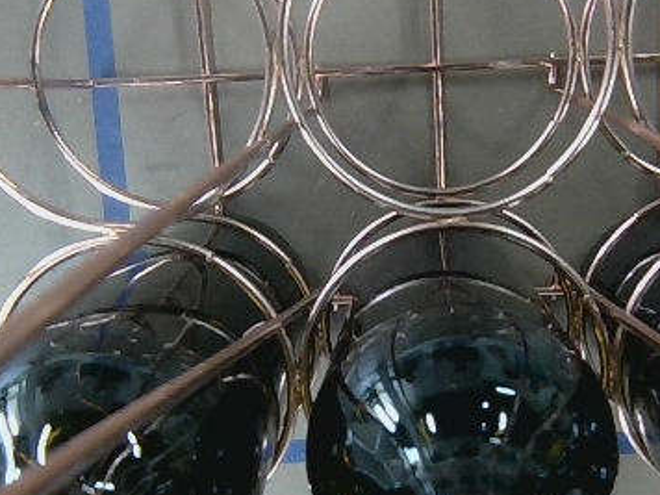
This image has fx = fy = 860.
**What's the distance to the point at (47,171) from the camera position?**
about 35.4 cm

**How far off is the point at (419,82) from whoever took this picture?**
about 33.3 cm

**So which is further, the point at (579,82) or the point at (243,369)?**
the point at (579,82)

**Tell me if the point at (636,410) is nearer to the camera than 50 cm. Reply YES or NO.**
YES

